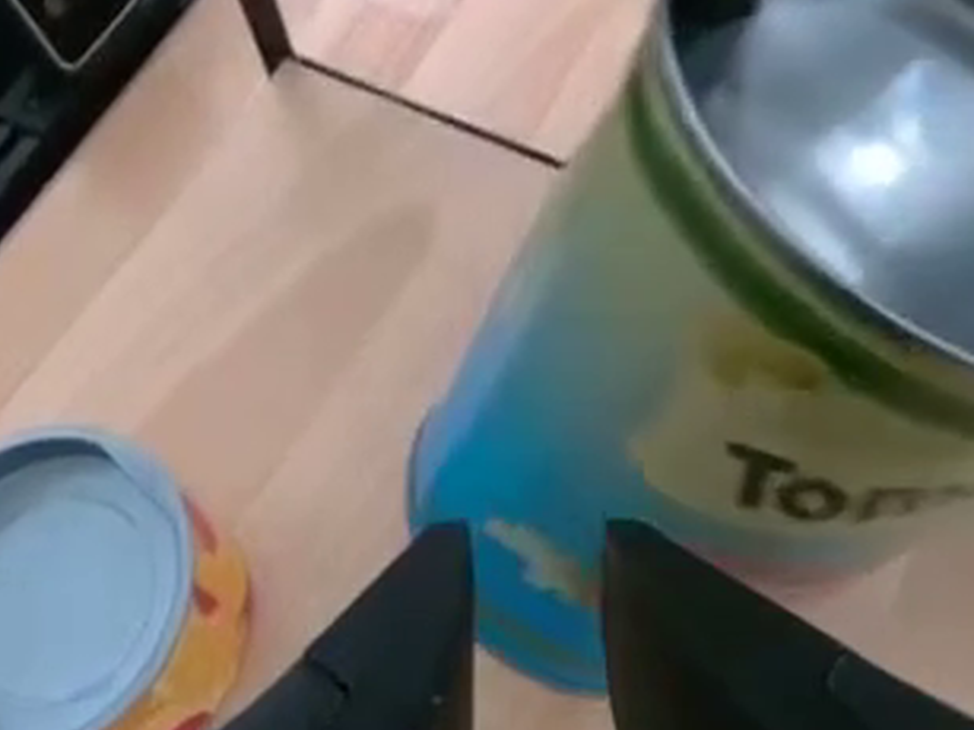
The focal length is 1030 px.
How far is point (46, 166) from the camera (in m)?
0.346
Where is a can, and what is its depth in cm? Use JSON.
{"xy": [966, 147], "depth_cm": 11.3}
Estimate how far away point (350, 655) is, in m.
0.073
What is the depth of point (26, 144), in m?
0.343
